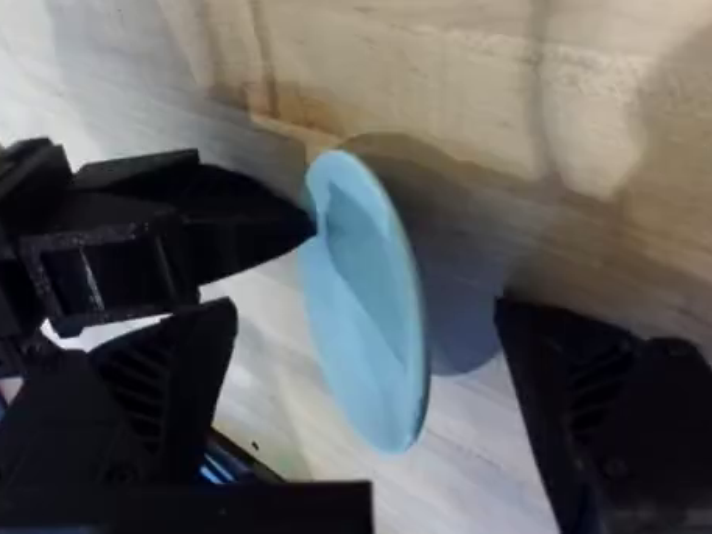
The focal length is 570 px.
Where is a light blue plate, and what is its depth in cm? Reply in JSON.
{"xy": [359, 262], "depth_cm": 22.0}
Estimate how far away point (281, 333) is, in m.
0.320
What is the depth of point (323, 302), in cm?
25.6
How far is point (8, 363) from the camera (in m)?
0.199
